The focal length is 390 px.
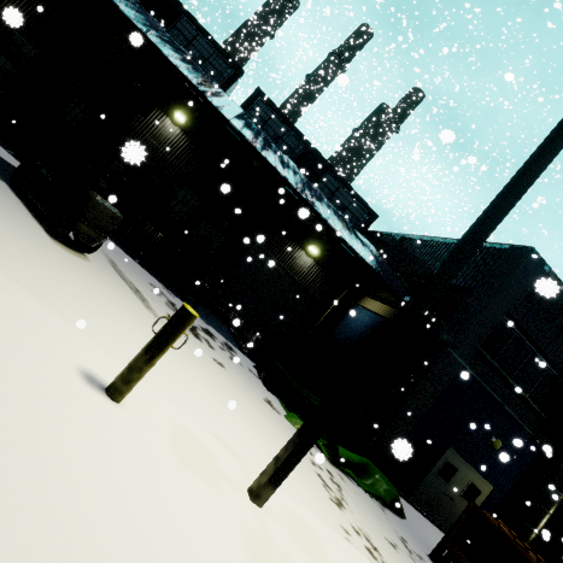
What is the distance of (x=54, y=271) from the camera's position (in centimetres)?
589

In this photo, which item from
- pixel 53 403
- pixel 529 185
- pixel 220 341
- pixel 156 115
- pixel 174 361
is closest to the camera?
pixel 53 403

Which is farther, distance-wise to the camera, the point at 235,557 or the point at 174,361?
the point at 174,361

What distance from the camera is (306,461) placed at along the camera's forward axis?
346 inches

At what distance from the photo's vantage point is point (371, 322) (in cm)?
1970

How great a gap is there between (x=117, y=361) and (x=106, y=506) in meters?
2.61

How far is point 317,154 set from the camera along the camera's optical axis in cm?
2294

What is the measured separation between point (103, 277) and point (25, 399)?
17.5ft

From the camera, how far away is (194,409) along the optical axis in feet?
19.5

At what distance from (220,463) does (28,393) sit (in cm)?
249

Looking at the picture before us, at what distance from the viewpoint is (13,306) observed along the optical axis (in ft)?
12.3

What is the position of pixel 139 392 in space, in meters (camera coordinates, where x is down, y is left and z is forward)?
(1.25, 1.65, 4.48)

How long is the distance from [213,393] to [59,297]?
11.0 feet

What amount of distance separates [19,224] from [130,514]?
562 centimetres

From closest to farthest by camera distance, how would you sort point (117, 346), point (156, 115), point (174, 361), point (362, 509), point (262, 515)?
point (262, 515) → point (117, 346) → point (174, 361) → point (362, 509) → point (156, 115)

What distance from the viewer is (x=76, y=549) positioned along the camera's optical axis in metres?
2.27

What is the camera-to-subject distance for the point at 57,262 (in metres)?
6.33

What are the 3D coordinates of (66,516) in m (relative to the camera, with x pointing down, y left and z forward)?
(1.39, 1.30, 2.38)

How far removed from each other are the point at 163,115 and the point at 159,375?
15.2 m

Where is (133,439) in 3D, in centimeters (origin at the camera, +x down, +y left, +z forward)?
(143, 138, 363)

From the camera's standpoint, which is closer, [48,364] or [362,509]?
[48,364]

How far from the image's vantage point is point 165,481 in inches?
140

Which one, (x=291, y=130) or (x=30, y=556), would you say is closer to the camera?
(x=30, y=556)
